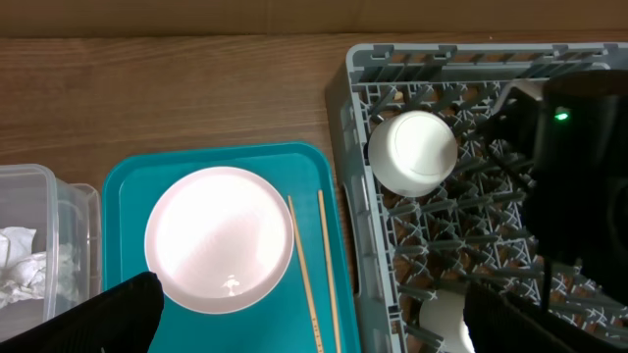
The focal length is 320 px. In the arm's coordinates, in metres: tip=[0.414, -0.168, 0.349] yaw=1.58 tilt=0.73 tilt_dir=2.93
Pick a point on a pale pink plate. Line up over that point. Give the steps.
Pale pink plate: pixel (219, 239)
Spot straight below the gripper: (264, 266)
Error right in the image ≈ -0.061 m
Error up in the image ≈ 0.035 m
Image right, in the arm's axes = (cos(yaw), sin(yaw)) = (cos(1.58), sin(1.58)) = (-0.009, 1.000)
Image up, in the arm's axes = (-sin(yaw), cos(yaw)) = (-1.000, -0.009)
Move = error right × image right + error up × image up = -0.061 × (-0.009, 1.000) + 0.035 × (-1.000, -0.009) = (-0.034, -0.061) m
New position = tip + move = (0.414, -0.168) + (-0.034, -0.061) = (0.380, -0.229) m
Distance to move = √((-0.034)² + (-0.061)²) = 0.070 m
Lined up to begin with (within 0.02 m)? 0.070 ≥ 0.02, so no
